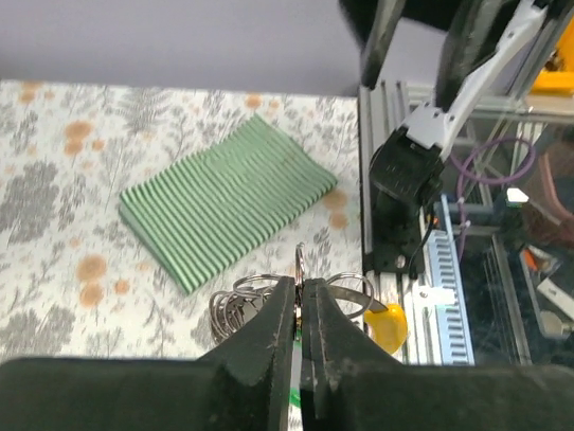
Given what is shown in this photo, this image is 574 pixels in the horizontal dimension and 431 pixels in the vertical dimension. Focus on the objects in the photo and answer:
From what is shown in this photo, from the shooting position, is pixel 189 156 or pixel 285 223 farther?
pixel 189 156

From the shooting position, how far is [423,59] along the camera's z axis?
75.3 cm

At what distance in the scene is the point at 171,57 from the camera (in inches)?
31.09

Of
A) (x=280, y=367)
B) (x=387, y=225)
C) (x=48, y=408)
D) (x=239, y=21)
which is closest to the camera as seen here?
(x=48, y=408)

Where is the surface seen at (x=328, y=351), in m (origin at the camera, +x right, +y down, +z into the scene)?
(0.008, 0.026, 0.078)

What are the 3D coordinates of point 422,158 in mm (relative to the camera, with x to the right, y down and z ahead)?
(158, -67, 477)

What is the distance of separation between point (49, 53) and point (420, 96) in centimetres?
70.2

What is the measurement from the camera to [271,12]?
0.706 meters

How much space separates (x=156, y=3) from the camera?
71.2 cm

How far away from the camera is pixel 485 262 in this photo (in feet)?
1.847

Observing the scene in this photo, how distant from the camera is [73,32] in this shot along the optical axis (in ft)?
2.512

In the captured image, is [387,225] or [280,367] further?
[387,225]

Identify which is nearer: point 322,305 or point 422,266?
point 322,305

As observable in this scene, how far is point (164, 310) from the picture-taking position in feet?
1.730

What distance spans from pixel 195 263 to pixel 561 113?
2.333 ft

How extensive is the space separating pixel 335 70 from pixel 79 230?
0.519m

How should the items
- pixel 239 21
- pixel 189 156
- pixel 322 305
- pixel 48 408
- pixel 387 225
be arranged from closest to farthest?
pixel 48 408 < pixel 322 305 < pixel 387 225 < pixel 189 156 < pixel 239 21

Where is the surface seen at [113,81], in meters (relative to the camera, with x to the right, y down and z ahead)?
(-0.342, -0.266, 0.841)

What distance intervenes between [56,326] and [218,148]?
0.344m

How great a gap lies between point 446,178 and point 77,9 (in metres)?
0.684

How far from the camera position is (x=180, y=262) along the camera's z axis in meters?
0.556

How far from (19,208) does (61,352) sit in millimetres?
250

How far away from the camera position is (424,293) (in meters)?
0.535
